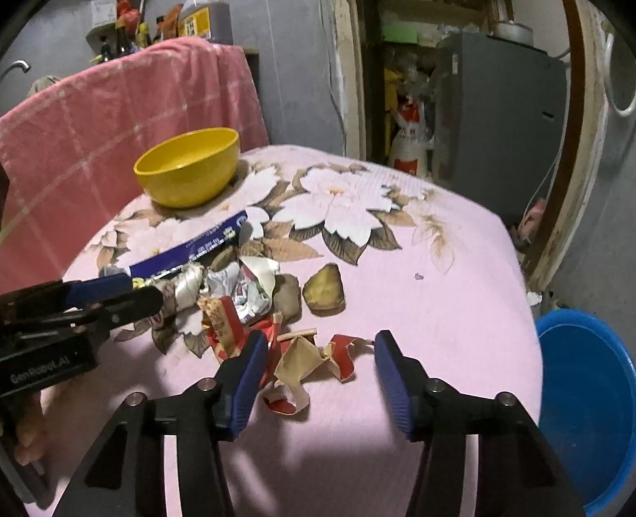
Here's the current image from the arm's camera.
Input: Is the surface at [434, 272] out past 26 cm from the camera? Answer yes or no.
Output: no
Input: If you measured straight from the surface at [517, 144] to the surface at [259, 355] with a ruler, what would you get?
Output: around 110.5 cm
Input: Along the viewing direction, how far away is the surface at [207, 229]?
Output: around 23.4 cm
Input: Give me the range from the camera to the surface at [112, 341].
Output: around 13.3 cm
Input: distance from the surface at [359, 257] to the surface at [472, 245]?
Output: around 9.8 cm
